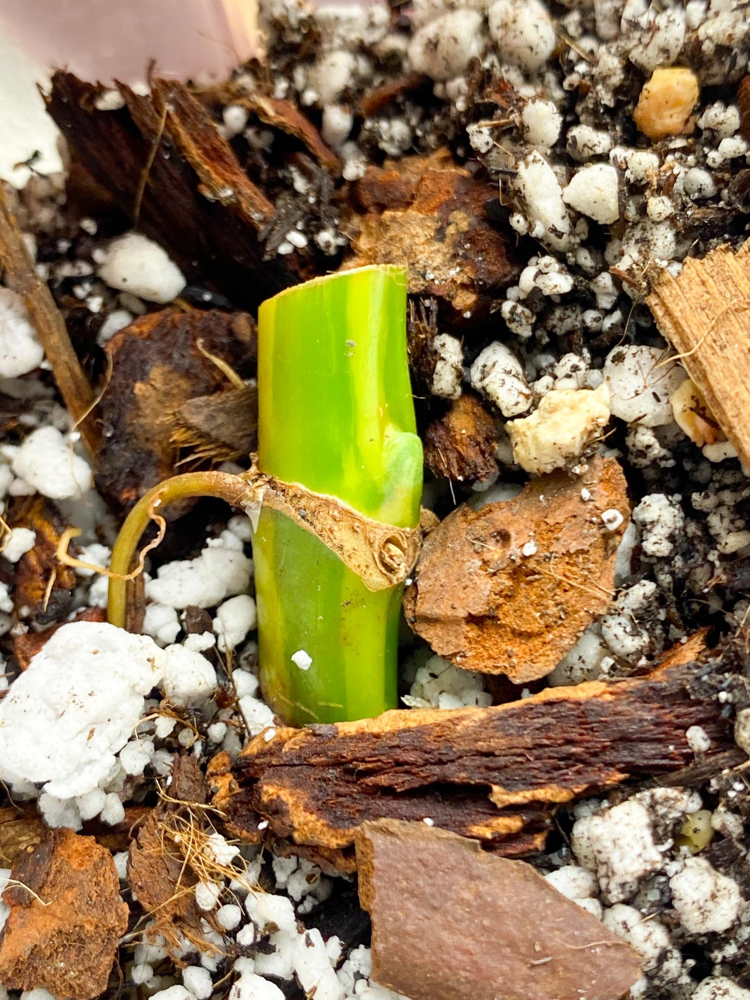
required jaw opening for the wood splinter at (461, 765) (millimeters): 9
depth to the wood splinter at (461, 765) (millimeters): 71
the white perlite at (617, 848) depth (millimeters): 68
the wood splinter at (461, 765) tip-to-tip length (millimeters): 36
